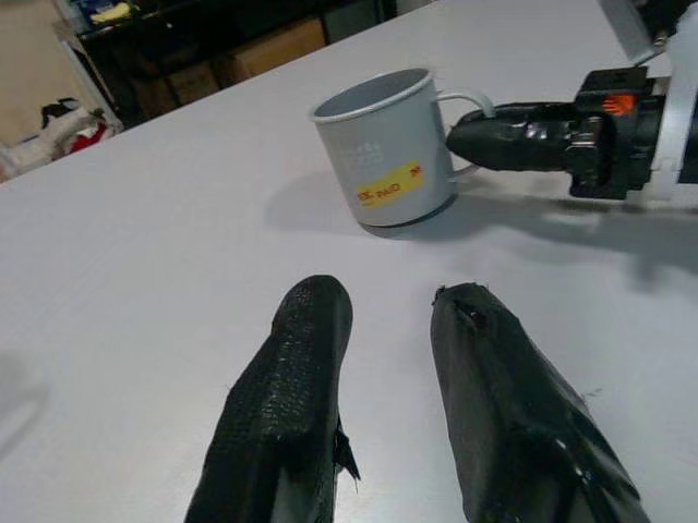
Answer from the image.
Find the distance between the surface at x=84, y=408 and the camera. Reply in plain English. Around 23.7 cm.
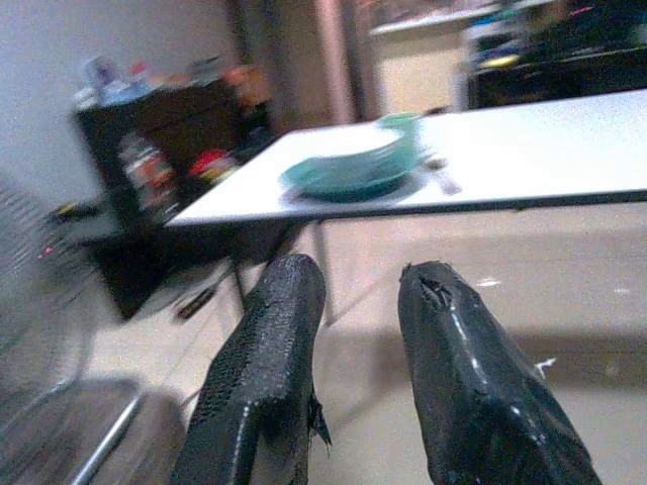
Find the distance between the surface at x=447, y=203 and the camera. Reply in plain English. Around 53.7 cm.
